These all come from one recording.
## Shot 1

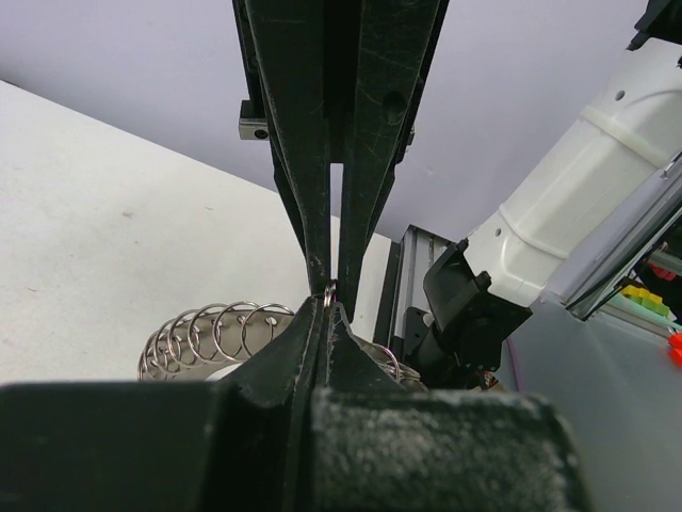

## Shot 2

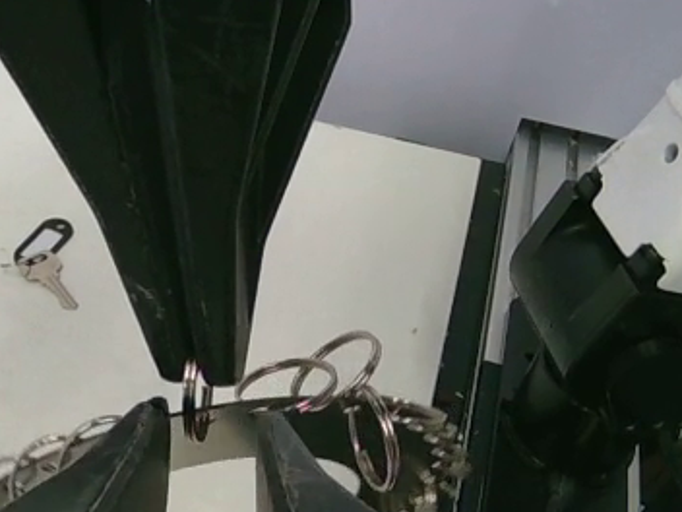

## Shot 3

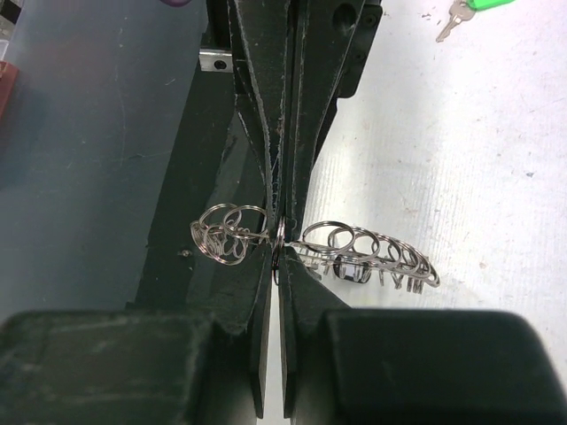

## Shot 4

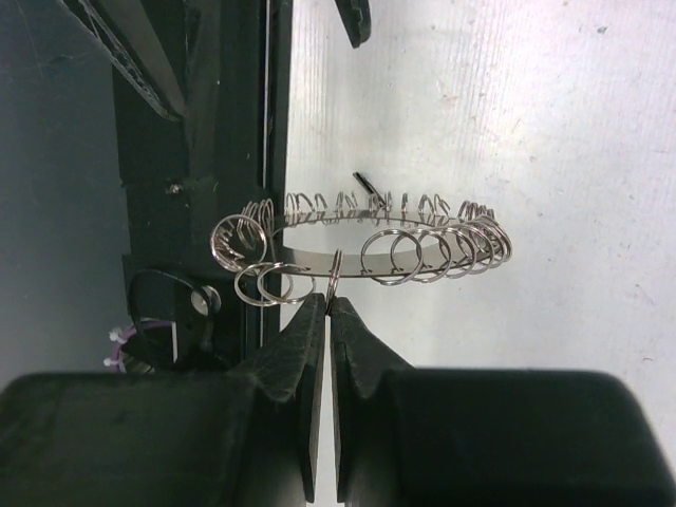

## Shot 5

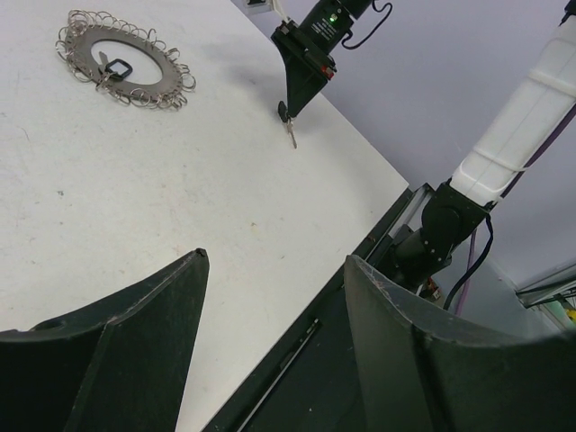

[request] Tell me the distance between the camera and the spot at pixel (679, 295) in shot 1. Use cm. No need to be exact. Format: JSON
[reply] {"value_cm": 113}
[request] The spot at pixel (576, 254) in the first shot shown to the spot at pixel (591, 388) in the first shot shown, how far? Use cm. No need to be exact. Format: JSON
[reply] {"value_cm": 21}
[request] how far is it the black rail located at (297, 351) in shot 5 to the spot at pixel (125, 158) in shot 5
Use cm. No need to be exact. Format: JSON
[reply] {"value_cm": 26}
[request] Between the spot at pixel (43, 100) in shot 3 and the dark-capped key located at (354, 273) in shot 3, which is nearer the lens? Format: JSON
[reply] {"value": "dark-capped key located at (354, 273) in shot 3"}
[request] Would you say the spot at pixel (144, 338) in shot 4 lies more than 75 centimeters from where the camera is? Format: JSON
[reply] {"value": false}
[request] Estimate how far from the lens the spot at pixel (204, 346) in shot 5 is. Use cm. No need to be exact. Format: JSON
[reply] {"value_cm": 29}
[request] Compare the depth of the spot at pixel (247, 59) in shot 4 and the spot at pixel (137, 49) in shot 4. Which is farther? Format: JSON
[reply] {"value": "spot at pixel (247, 59) in shot 4"}
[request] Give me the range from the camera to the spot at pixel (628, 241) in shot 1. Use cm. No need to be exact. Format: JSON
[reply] {"value_cm": 59}
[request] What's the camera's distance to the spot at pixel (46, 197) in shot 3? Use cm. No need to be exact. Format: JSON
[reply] {"value_cm": 48}
